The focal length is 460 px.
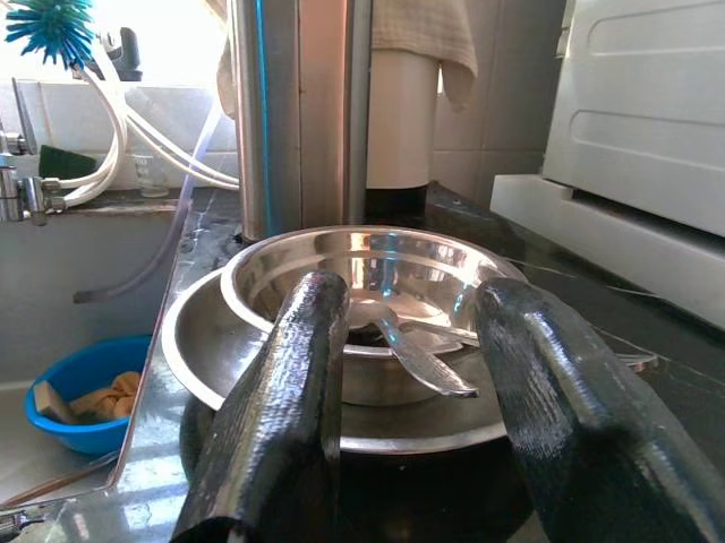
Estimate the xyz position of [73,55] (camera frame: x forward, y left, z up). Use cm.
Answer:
(36.1, 23.5, 17.2)

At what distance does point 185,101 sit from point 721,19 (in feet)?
1.673

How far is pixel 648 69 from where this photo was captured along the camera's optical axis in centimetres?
38.9

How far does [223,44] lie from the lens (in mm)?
408

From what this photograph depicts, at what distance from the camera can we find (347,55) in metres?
0.336

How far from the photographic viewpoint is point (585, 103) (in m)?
0.460

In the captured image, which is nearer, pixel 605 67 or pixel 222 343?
pixel 222 343

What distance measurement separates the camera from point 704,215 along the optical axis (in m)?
0.355

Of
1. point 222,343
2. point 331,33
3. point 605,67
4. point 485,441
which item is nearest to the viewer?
point 485,441

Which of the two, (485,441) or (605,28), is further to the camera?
(605,28)

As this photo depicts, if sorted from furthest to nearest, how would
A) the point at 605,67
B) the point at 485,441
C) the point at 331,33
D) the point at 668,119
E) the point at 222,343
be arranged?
1. the point at 605,67
2. the point at 668,119
3. the point at 331,33
4. the point at 222,343
5. the point at 485,441

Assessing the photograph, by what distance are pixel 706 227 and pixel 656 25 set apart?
0.176 m

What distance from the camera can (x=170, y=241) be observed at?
52.4cm

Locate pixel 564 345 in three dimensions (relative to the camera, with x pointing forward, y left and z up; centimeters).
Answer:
(6.7, -3.0, -1.1)

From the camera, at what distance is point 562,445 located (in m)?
0.063

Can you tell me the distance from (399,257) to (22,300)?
0.505m

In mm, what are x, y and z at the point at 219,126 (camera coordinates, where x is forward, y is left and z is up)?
(530, 171, 168)

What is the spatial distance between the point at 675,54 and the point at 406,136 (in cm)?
24.1

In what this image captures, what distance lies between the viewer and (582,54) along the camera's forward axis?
17.88 inches

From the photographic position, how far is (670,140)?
14.81 inches

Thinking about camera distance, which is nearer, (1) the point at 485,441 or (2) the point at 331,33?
(1) the point at 485,441

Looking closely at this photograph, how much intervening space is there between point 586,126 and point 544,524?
0.479 meters

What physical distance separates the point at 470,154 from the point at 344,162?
37.5 centimetres
